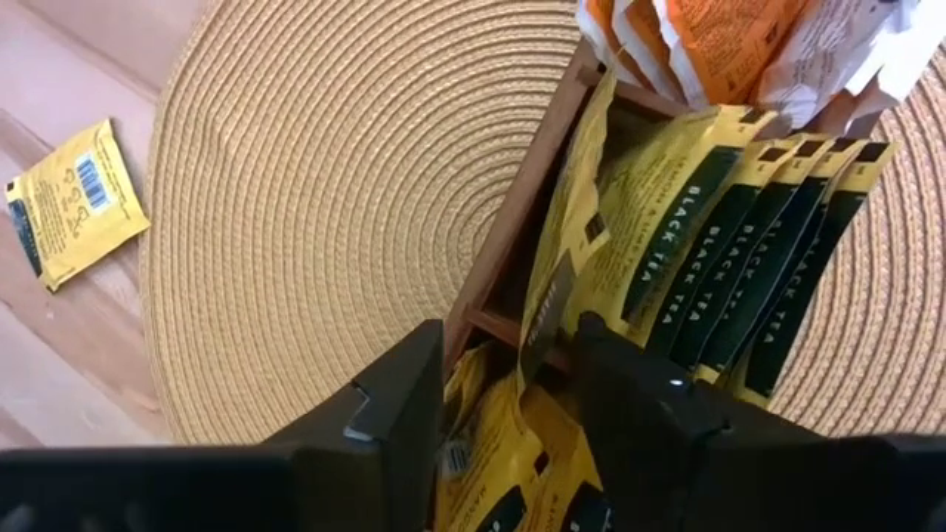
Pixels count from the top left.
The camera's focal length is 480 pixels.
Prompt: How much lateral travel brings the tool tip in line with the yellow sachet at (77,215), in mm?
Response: left: 202 mm

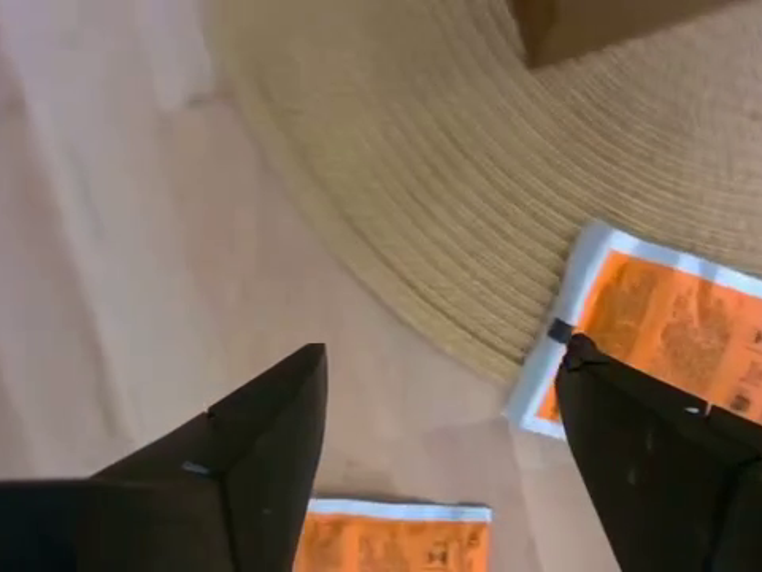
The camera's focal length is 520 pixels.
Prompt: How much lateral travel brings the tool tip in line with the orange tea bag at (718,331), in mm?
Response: right: 82 mm

